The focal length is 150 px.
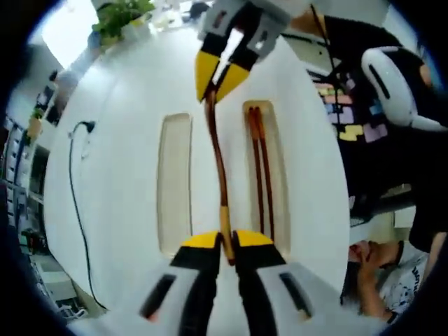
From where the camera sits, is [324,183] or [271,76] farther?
[271,76]

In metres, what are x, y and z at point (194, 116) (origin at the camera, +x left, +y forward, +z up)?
(0.059, 0.242, 0.084)

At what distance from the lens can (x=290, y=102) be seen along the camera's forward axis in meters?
0.24

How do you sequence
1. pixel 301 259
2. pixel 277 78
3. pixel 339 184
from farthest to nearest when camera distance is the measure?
1. pixel 277 78
2. pixel 339 184
3. pixel 301 259

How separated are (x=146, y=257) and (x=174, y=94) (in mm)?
312

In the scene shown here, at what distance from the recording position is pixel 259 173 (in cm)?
20.2

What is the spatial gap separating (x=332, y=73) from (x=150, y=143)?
0.47 metres

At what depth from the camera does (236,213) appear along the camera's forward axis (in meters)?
0.19

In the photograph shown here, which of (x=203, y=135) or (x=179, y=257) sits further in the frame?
(x=203, y=135)

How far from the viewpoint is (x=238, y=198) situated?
198mm

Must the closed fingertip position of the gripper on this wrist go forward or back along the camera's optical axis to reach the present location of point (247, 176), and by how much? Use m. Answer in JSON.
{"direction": "forward", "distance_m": 0.082}

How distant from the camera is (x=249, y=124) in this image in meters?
0.23

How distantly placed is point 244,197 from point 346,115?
0.27 m

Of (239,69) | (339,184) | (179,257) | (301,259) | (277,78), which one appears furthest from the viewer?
(277,78)

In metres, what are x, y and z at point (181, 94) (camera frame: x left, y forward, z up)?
(0.095, 0.262, 0.145)

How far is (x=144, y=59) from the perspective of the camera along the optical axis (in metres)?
0.34

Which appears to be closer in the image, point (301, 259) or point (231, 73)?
point (231, 73)

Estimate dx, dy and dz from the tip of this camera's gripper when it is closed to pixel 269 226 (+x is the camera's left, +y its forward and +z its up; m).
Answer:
(-0.058, 0.058, -0.033)

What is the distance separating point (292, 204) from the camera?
190 millimetres

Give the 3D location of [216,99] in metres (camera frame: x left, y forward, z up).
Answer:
(0.011, 0.127, 0.061)

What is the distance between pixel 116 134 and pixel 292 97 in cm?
37.5

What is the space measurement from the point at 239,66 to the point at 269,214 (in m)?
0.18

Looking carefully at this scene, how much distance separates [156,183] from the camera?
20.9cm

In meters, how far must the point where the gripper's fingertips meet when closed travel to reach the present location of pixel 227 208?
0.01

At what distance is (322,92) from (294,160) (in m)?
0.21

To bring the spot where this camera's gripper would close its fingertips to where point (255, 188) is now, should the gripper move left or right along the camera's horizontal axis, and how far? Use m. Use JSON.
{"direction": "right", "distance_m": 0.040}

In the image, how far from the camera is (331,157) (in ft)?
0.67
